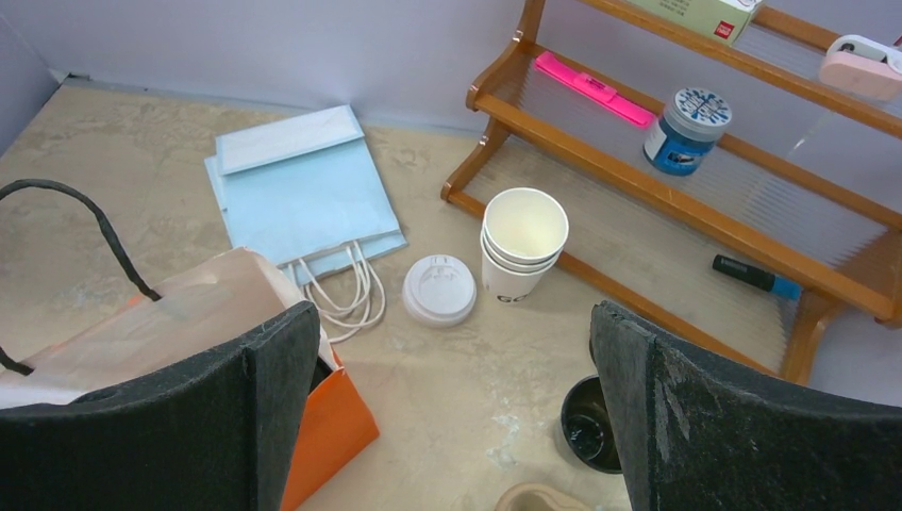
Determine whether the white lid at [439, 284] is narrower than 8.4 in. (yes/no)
yes

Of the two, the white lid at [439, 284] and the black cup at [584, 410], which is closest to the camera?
The black cup is closer.

